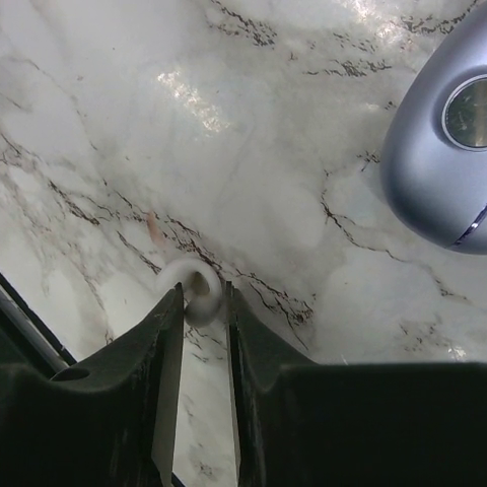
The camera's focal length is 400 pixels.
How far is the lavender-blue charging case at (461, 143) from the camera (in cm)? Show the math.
Real size ≈ 5.4 cm
Opposite edges: (461, 21), (461, 251)
Apparent size = 251 - 21 = 230 px
Depth = focal length × real size / apparent size = 400 × 5.4 / 230 = 9.4 cm
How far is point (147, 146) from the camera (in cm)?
15.3
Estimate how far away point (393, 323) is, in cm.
13.5
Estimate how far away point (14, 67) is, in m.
0.167
